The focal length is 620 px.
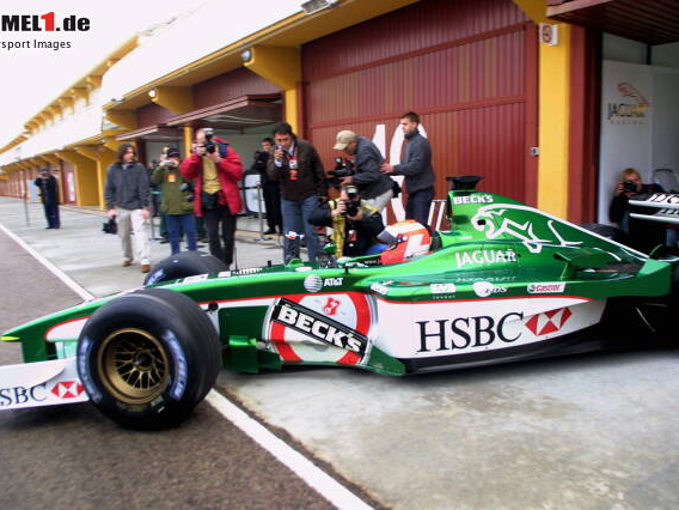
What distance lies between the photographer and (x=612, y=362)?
13.6ft

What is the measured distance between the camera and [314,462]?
2815mm

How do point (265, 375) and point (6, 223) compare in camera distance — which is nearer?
point (265, 375)

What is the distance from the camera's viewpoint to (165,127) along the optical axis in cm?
1549

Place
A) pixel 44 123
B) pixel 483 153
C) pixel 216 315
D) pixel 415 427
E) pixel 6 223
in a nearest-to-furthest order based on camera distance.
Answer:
pixel 415 427 < pixel 216 315 < pixel 483 153 < pixel 6 223 < pixel 44 123

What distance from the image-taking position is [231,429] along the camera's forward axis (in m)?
3.25

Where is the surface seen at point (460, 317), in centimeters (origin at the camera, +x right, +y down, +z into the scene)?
(73, 38, 375)

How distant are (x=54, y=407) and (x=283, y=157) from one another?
4068 millimetres

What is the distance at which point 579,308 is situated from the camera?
405 centimetres

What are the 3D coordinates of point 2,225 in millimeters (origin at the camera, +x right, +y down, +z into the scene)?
(-11474, -999, 21056)

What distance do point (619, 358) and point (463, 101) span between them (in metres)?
5.10

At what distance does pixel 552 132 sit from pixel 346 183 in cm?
245

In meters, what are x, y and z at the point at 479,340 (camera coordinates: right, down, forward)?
(0.86, 0.52, 3.80)

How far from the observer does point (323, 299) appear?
388 centimetres

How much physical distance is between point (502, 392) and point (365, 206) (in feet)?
6.62

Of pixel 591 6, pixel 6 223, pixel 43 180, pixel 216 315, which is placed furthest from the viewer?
pixel 6 223

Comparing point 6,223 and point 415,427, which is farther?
point 6,223

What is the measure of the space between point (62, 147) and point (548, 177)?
32288 millimetres

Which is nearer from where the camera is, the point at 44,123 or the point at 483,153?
the point at 483,153

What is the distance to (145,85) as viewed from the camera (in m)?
17.7

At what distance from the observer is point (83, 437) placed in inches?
126

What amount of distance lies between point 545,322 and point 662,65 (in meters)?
5.91

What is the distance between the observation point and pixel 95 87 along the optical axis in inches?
1295
